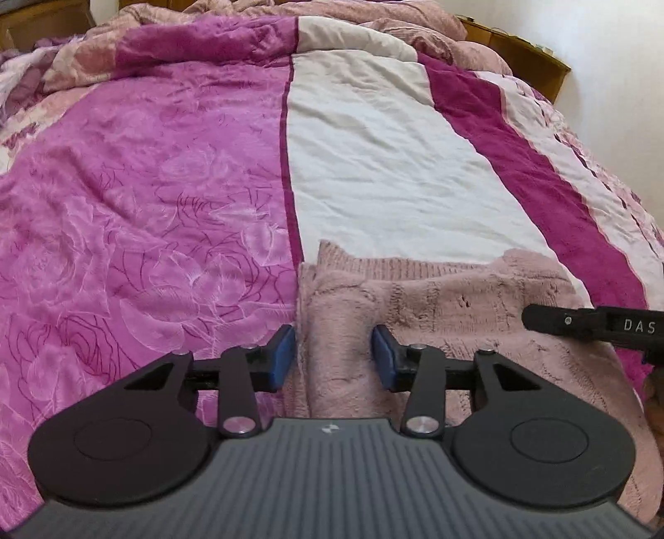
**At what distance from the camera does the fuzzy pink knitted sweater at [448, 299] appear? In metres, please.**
That's 0.174 metres.

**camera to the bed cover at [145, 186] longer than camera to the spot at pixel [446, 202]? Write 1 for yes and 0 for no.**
0

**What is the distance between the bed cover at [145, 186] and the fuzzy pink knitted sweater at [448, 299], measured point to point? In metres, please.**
It's about 0.265 metres.

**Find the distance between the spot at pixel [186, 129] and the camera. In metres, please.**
About 0.326 metres from the camera.

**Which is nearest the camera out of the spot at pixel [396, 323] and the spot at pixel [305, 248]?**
That would be the spot at pixel [396, 323].

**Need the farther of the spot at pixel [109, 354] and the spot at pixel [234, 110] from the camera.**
The more distant is the spot at pixel [234, 110].

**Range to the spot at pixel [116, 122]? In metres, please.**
It's about 0.309 metres away.

